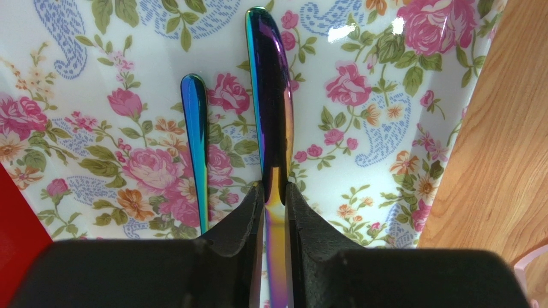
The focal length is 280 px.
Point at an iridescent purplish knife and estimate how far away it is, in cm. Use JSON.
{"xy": [272, 103], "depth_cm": 12.1}
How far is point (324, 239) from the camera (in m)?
0.08
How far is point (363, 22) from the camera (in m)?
0.11
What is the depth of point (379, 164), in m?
0.14
